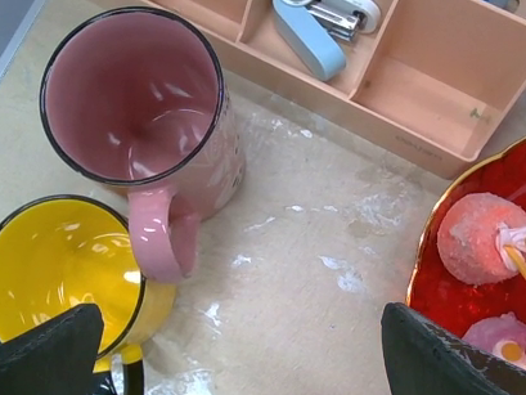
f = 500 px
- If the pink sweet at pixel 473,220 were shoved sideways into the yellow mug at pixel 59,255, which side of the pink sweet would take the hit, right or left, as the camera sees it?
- Left
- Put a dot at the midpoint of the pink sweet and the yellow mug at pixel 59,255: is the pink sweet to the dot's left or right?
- Right
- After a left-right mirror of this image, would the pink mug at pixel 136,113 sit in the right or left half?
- Right
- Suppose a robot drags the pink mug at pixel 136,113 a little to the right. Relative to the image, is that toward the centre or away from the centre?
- Toward the centre
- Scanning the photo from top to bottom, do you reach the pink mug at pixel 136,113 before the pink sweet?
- Yes
